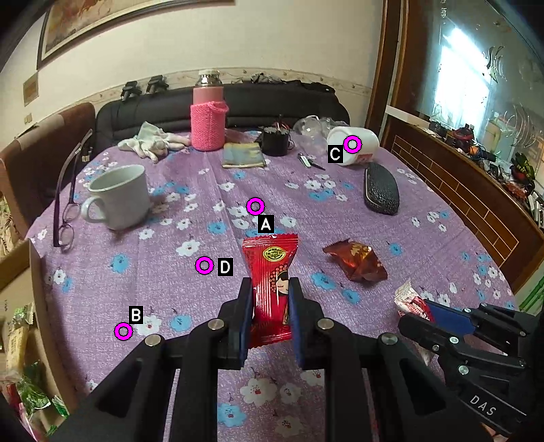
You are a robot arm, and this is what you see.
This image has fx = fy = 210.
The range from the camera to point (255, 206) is 0.285 m.
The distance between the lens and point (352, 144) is 0.382 m.
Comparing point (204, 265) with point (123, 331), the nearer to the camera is point (123, 331).
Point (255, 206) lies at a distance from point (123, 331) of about 0.223 m.
